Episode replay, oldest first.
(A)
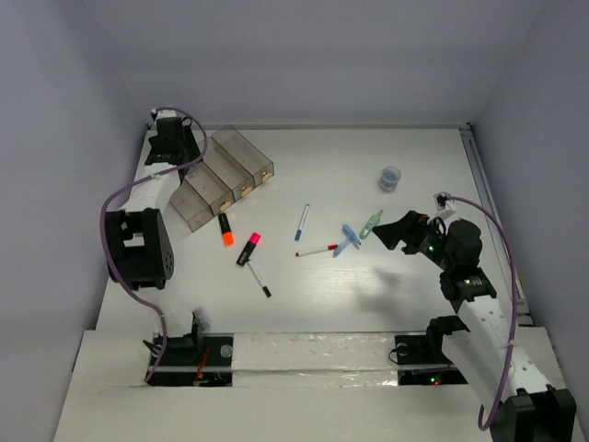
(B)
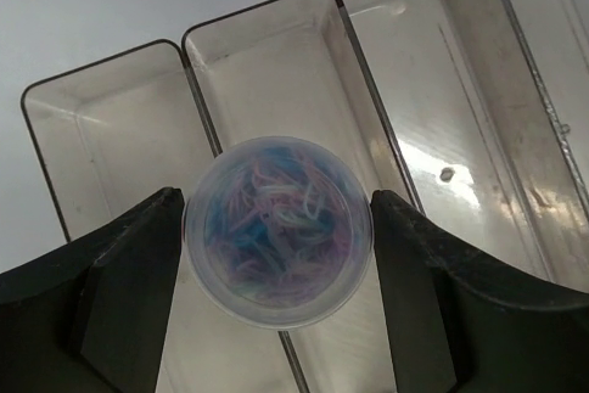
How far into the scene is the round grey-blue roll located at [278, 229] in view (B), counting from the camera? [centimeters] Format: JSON {"result_cm": 14.0}
